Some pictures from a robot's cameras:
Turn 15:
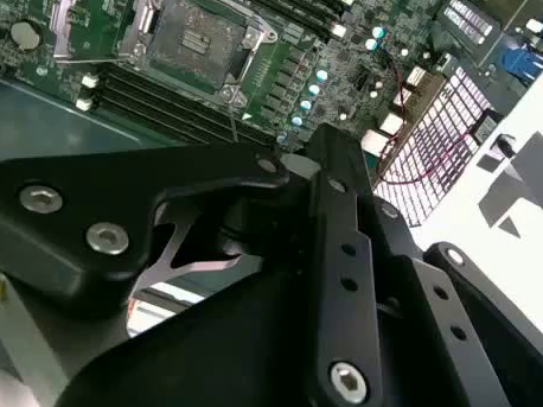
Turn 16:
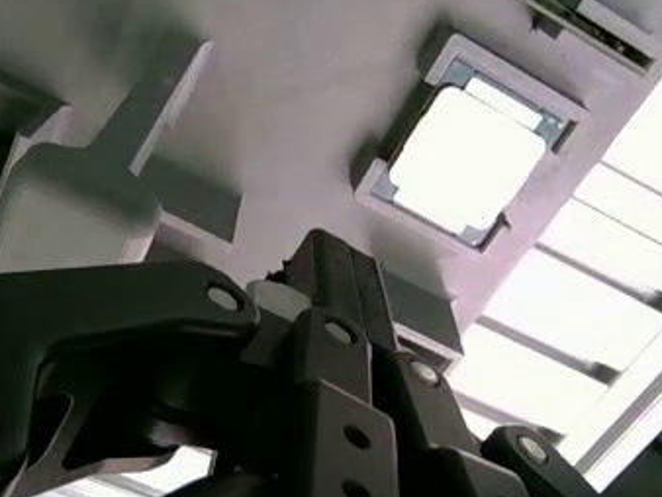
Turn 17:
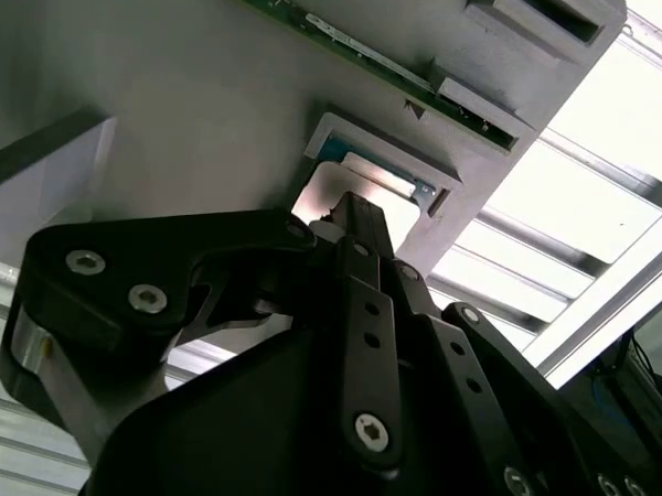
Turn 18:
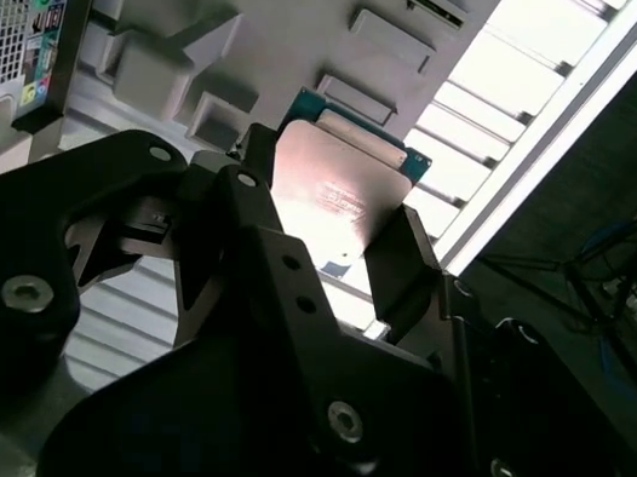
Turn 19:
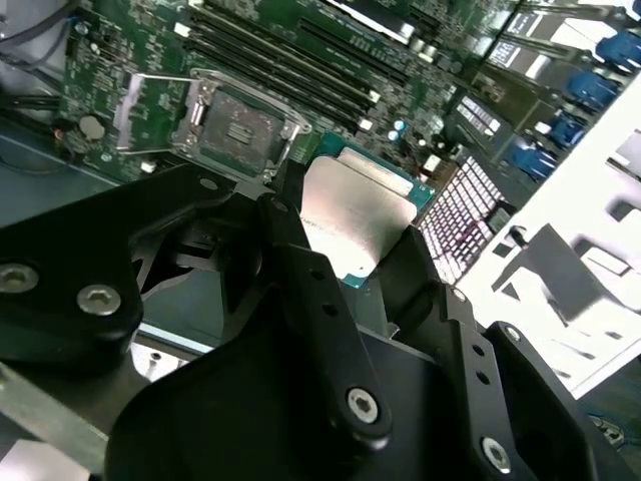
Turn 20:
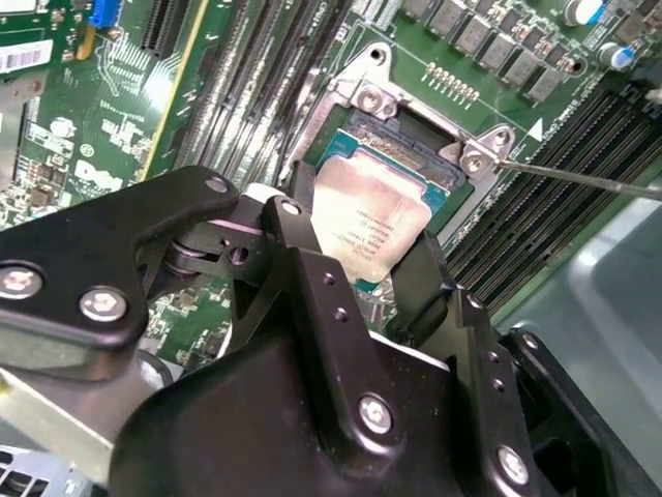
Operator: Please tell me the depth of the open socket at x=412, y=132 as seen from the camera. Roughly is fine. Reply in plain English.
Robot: Depth: 154 millimetres.
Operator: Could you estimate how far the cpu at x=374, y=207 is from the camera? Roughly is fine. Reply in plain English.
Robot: Approximately 142 millimetres.
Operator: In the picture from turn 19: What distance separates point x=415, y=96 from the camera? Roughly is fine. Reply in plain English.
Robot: Close to 310 millimetres.
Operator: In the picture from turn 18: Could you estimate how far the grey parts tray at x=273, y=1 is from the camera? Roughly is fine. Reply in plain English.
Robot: 308 millimetres.
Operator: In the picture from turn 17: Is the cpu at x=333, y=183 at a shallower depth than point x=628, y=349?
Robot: yes
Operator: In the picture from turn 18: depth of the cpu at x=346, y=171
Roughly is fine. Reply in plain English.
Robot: I'd say 142 millimetres.
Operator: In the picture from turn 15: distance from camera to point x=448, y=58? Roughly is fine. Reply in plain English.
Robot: Maybe 303 millimetres.
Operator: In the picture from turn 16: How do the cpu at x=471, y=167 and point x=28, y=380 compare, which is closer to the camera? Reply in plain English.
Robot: It's point x=28, y=380.
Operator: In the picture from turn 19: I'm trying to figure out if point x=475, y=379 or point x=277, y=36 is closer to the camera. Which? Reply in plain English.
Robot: Point x=475, y=379 is closest.
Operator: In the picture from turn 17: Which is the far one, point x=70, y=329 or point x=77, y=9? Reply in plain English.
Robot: My answer is point x=77, y=9.
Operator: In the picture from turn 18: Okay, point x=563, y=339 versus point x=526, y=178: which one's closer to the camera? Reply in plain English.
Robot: Point x=526, y=178 is closer.
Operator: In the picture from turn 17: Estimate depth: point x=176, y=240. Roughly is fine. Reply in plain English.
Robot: About 90 millimetres.
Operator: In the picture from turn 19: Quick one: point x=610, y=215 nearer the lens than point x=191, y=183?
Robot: no
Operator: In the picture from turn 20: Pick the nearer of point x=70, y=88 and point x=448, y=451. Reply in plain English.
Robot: Closer: point x=448, y=451
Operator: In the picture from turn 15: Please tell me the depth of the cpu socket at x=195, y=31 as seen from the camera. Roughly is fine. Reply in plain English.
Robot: I'd say 333 millimetres.
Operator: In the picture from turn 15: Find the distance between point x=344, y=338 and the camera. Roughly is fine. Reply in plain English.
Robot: Around 69 millimetres.
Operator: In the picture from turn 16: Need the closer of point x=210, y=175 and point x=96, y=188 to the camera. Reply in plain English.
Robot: Point x=96, y=188.
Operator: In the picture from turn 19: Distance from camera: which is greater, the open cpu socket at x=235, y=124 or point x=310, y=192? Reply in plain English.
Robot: The open cpu socket at x=235, y=124.
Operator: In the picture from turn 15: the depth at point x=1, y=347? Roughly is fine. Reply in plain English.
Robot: Maybe 81 millimetres.
